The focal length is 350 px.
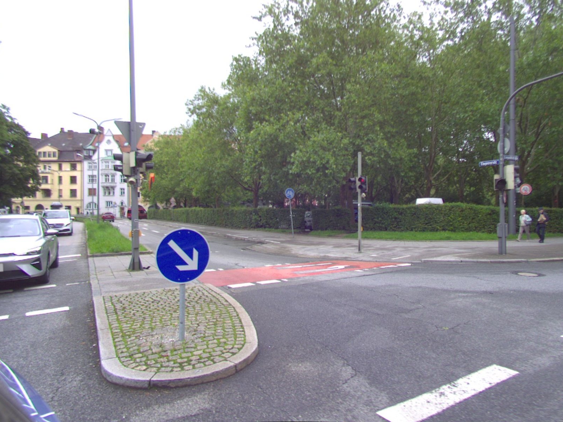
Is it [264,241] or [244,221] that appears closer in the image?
[264,241]

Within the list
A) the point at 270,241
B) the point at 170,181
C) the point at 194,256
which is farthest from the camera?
the point at 170,181

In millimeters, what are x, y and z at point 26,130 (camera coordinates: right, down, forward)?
(-42450, -13091, 60469)

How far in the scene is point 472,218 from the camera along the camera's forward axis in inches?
818

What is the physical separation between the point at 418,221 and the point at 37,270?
19.8m

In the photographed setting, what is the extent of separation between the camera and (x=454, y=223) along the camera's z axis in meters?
21.1

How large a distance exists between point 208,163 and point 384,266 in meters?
25.6

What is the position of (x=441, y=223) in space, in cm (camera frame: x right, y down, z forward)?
(989, 73, 2129)

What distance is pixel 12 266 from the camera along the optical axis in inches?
293

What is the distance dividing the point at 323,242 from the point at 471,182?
146 feet

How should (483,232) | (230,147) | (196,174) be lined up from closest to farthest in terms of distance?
(483,232), (196,174), (230,147)

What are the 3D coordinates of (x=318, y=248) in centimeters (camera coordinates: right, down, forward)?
(165, 159, 1520)

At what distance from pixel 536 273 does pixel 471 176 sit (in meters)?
50.5

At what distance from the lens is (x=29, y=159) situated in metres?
58.6

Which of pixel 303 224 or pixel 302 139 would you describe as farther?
pixel 303 224

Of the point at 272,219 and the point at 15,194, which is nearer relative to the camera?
the point at 272,219

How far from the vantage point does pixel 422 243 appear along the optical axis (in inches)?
653

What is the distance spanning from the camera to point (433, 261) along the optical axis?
36.2 ft

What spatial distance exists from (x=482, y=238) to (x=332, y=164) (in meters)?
8.46

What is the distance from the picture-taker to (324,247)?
52.5 feet

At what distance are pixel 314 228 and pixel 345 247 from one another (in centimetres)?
983

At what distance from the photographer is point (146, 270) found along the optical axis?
9.55 m

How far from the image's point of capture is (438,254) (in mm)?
12752
